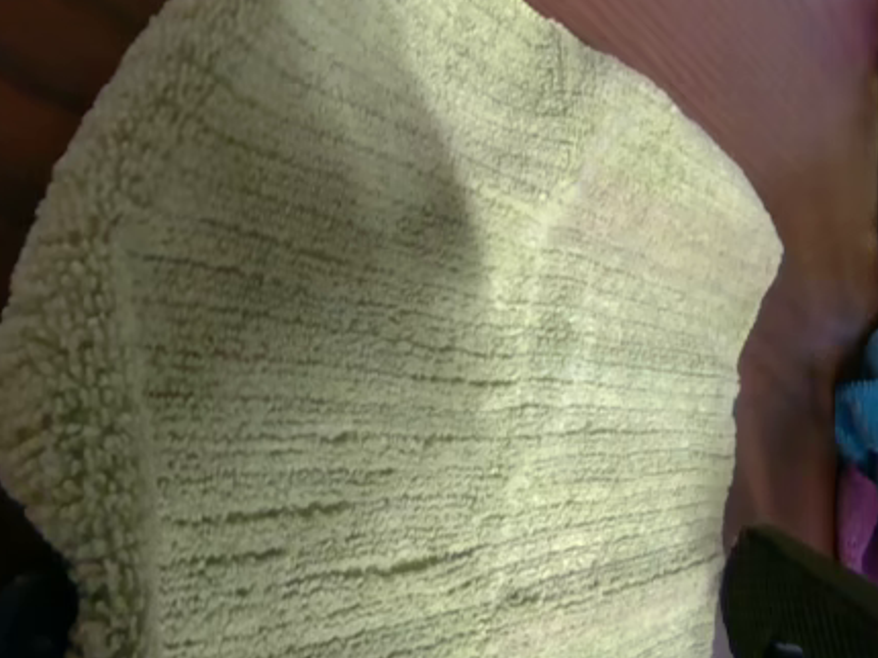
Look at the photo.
Input: does the cloth located at 399,266 fall within 4 inches of gripper tips
Yes or no?
Output: Yes.
